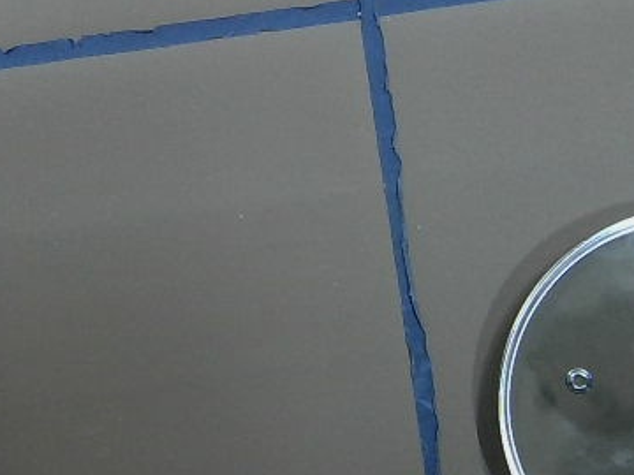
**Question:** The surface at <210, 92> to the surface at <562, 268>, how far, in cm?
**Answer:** Roughly 17.5 centimeters in a straight line.

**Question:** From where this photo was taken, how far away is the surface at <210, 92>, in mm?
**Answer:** The camera is 367 millimeters from the surface at <210, 92>.

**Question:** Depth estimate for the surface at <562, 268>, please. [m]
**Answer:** Looks like 0.375 meters.

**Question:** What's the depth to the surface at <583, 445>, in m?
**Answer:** Looks like 0.378 meters.

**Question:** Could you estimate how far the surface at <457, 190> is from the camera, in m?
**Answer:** I'd say 0.377 meters.

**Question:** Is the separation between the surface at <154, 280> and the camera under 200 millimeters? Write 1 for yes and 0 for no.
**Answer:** 0

